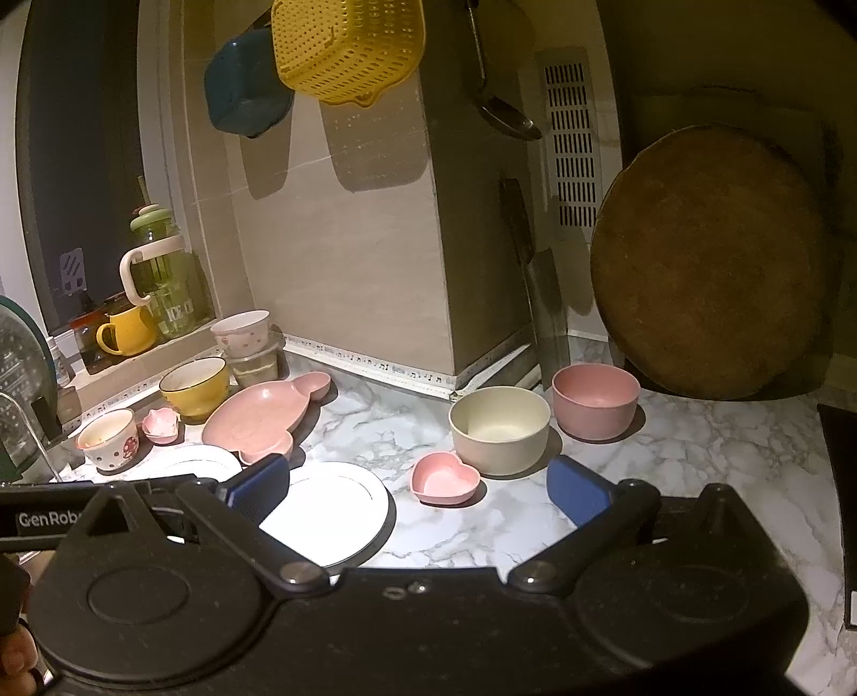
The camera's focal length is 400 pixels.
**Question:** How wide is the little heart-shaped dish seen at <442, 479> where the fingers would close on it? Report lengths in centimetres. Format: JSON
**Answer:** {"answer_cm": 7.5}

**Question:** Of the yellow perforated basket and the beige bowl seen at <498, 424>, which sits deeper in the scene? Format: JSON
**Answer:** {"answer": "beige bowl"}

